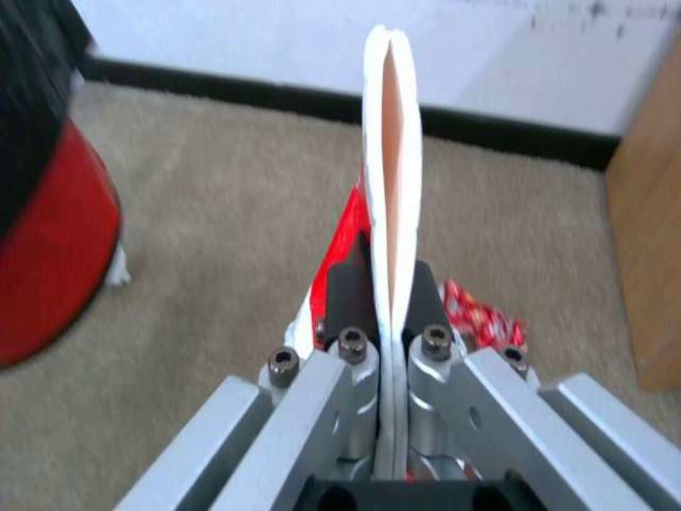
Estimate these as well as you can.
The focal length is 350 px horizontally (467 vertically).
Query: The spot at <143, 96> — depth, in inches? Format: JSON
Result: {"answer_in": 33.0}
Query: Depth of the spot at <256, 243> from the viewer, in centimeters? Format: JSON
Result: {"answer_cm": 60.3}
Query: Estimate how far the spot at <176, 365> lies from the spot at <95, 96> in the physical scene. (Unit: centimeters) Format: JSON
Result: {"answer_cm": 64.3}
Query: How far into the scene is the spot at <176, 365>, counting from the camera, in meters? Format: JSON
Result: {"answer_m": 0.515}
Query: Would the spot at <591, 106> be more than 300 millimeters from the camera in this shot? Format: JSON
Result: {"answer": true}
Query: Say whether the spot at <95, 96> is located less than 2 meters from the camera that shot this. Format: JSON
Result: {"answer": true}
